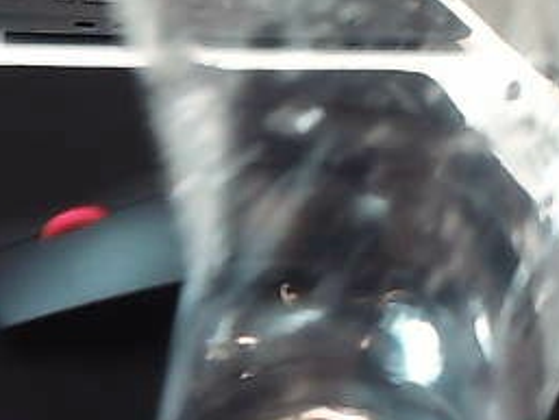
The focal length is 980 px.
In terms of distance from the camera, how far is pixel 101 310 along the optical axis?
0.838ft

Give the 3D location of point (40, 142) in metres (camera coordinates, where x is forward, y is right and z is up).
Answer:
(0.341, -0.079, 0.023)

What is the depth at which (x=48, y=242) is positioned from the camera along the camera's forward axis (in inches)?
10.14

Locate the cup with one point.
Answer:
(357, 220)

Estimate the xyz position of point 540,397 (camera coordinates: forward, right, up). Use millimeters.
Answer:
(240, 65, -47)

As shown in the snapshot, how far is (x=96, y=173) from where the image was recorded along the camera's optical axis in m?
0.325

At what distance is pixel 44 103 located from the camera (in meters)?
0.370

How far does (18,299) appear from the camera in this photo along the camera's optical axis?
0.814 feet

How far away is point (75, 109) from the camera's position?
1.202 ft

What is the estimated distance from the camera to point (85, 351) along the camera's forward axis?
24.5 cm

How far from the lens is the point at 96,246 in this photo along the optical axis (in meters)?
0.252
